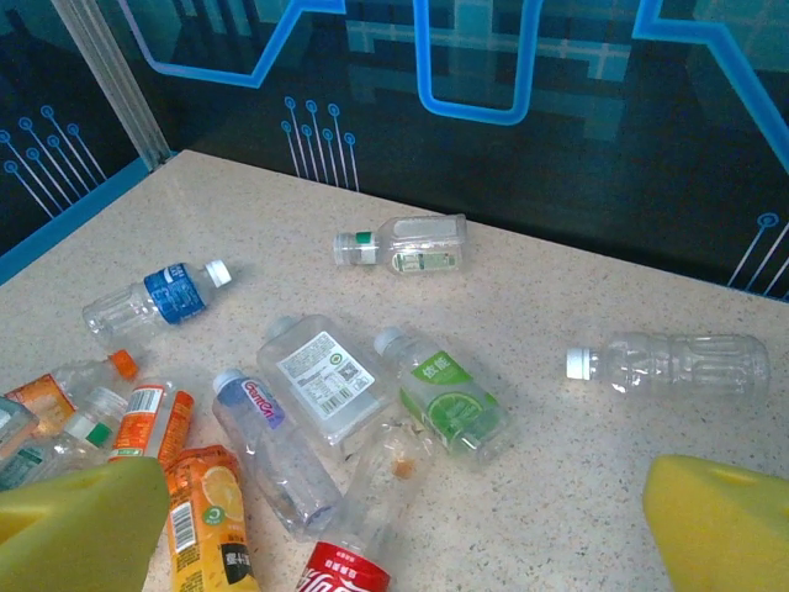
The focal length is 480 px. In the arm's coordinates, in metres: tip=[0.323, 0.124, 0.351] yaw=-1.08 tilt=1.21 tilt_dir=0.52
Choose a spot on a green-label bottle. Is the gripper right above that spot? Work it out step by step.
Green-label bottle: pixel (450, 392)
Where the gripper would land: below the picture
Error right in the picture ≈ 0.021 m
Error up in the picture ≈ 0.193 m
Picture right, in the arm's axes = (cos(yaw), sin(yaw)) = (cos(-1.08), sin(-1.08)) = (0.471, -0.882)
Picture up, in the arm's axes = (-sin(yaw), cos(yaw)) = (0.882, 0.471)
Move = error right · picture right + error up · picture up = 0.021 · (0.471, -0.882) + 0.193 · (0.882, 0.471) = (0.180, 0.072) m
Target = tip + move = (0.323, 0.124) + (0.180, 0.072) = (0.503, 0.196) m
Length of the move = √(0.180² + 0.072²) = 0.194 m
Lined up (within 0.02 m)? 0.194 ≥ 0.02, so no
